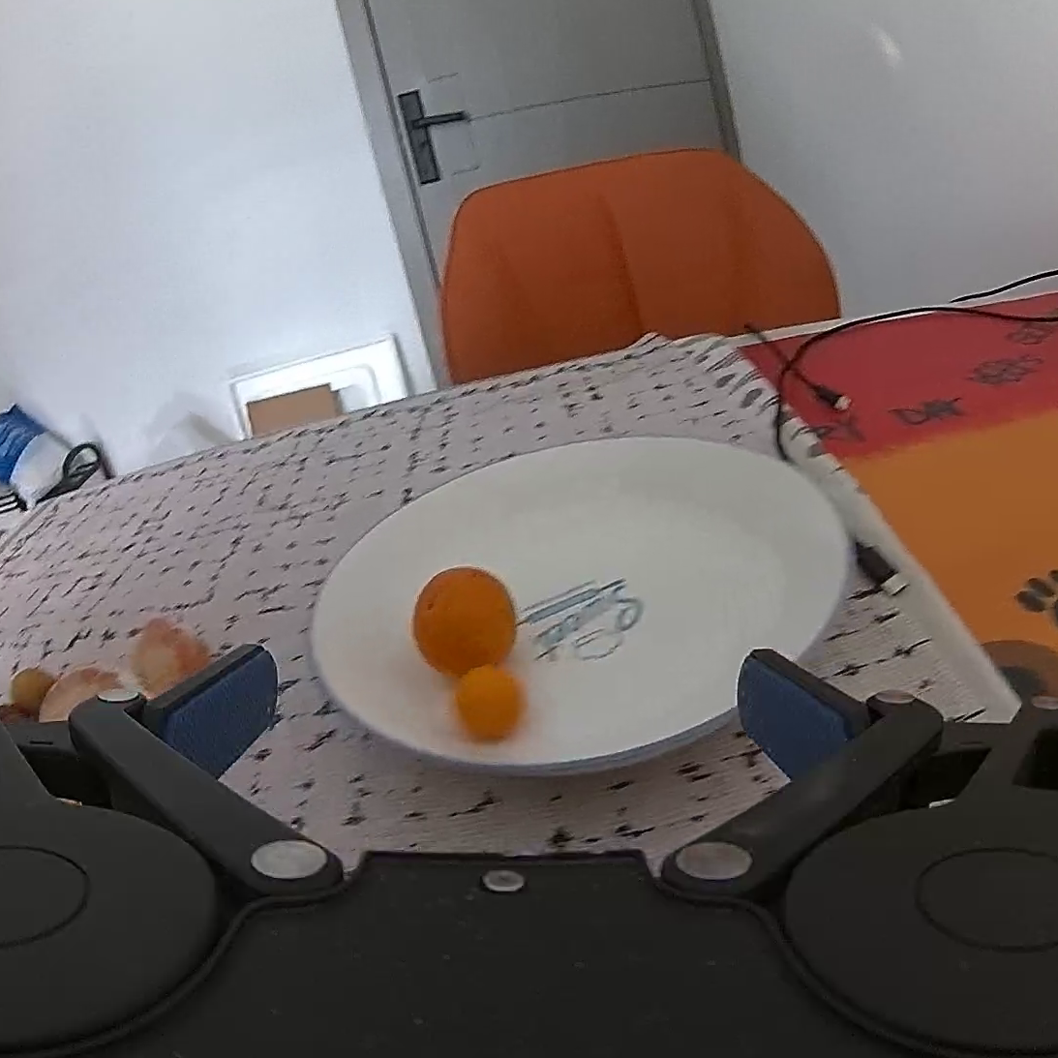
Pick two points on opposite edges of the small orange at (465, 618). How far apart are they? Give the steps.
Physical span ≈ 3.9 cm
Edge pixels: (414, 636), (512, 603)
Span in pixels = √((512 - 414)² + (636 - 603)²) = 103 px
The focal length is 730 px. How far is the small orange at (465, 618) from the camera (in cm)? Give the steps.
Distance from the camera = focal length × physical span / span in pixels = 730 × 3.9 / 103 = 27.6 cm
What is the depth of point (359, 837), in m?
0.214
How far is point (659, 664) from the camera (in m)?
0.253
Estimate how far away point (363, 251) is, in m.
1.718
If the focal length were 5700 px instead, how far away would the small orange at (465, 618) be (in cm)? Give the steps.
Distance from the camera = focal length × physical span / span in pixels = 5700 × 3.9 / 103 = 215.8 cm
